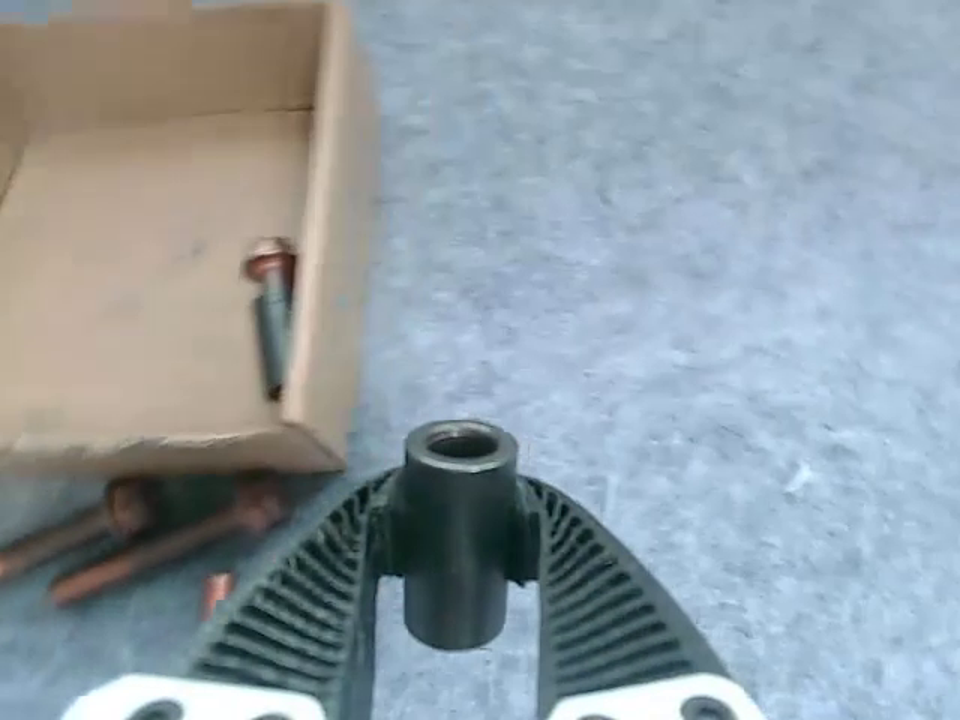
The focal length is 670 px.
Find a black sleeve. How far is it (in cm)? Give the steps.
Location: (456, 560)
Edge pixels: (444, 422), (468, 648)
Apparent size = √((468 - 444)² + (648 - 422)²) = 227 px
True size ≈ 3.9 cm
Depth = focal length × true size / apparent size = 670 × 3.9 / 227 = 11.5 cm
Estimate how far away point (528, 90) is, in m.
0.280
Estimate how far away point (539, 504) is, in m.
0.114
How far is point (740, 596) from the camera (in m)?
0.200
